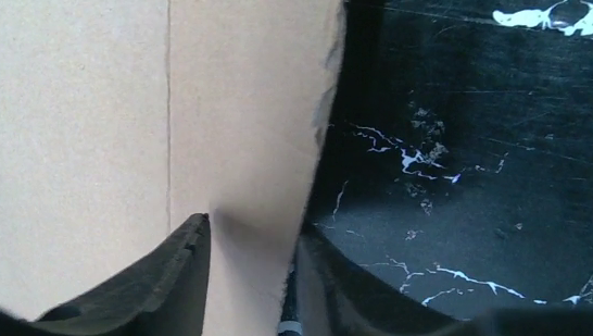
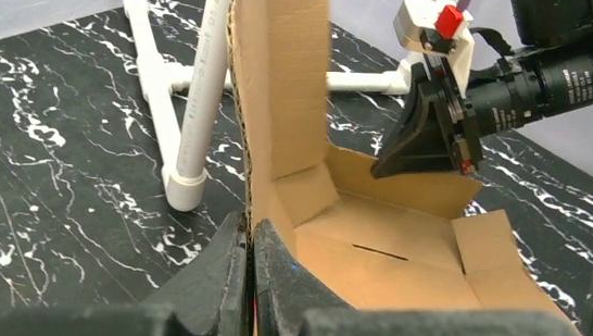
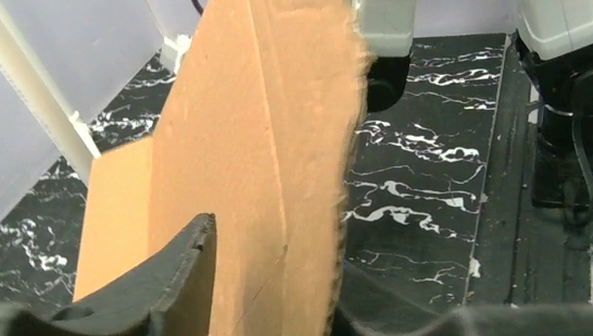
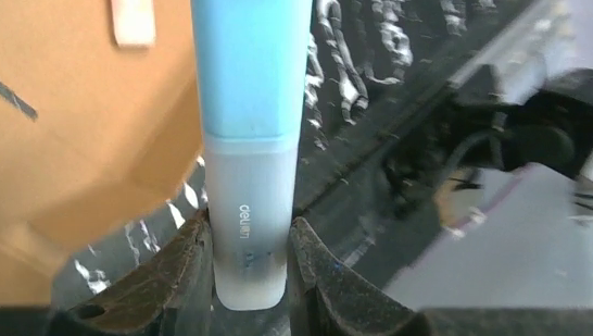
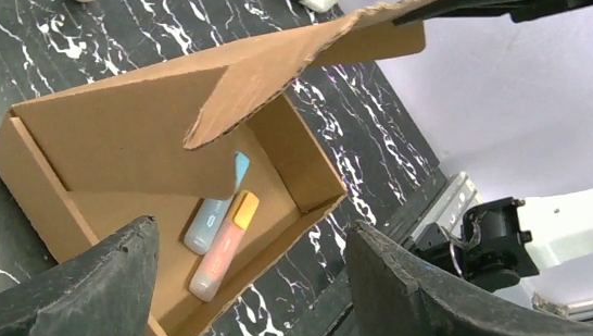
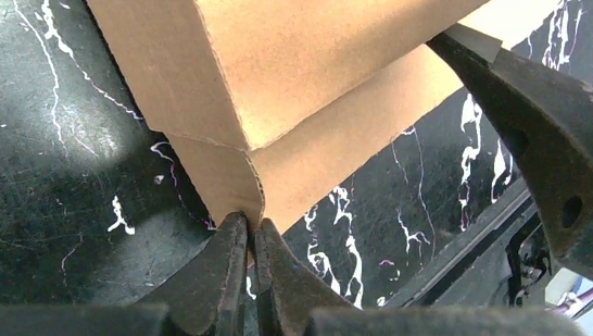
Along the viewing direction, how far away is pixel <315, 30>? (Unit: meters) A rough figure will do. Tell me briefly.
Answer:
It's roughly 0.12 m from the lens.
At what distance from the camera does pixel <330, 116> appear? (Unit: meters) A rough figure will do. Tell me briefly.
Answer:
Close to 0.20 m.
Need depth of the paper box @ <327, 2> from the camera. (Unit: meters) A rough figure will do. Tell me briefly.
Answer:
It's roughly 0.12 m from the lens.
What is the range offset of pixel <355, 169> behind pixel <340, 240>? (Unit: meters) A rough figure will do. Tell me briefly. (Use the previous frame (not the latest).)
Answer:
I'd say 0.09 m.
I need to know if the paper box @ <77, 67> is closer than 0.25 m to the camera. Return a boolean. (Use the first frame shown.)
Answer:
True
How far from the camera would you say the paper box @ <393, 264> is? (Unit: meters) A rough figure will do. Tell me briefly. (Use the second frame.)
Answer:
I'd say 0.47 m.
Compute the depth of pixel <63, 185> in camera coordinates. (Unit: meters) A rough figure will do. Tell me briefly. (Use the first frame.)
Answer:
0.18 m.
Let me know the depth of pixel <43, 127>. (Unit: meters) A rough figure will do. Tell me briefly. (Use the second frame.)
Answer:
Roughly 0.47 m from the viewpoint.
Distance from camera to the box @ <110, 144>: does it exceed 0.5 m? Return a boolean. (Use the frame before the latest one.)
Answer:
False
